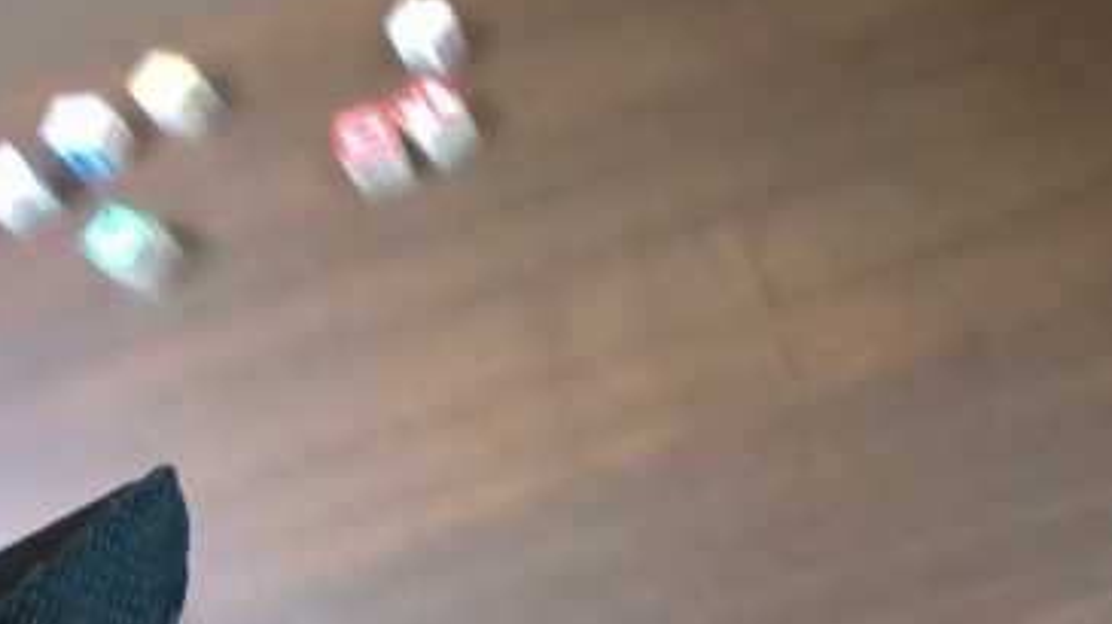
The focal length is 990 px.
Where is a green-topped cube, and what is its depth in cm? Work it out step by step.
Position in the image: (132, 248)
Endpoints: (87, 225), (174, 269)
Apparent size = √((174 − 87)² + (269 − 225)²) = 97 px
Real size ≈ 4.9 cm
Depth = focal length × real size / apparent size = 990 × 4.9 / 97 = 50.0 cm
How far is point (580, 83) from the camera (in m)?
0.567
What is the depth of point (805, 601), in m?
0.391
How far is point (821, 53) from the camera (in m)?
0.555
